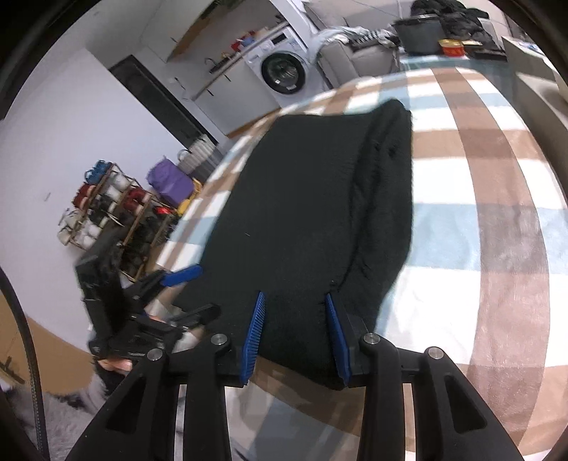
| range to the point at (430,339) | 11.3 cm |
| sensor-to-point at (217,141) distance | 311.6 cm |
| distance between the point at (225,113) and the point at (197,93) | 58.9 cm |
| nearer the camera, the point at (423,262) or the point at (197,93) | the point at (423,262) |
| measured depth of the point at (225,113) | 273.1 cm |
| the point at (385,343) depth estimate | 7.3 cm |
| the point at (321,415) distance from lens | 11.8 cm |
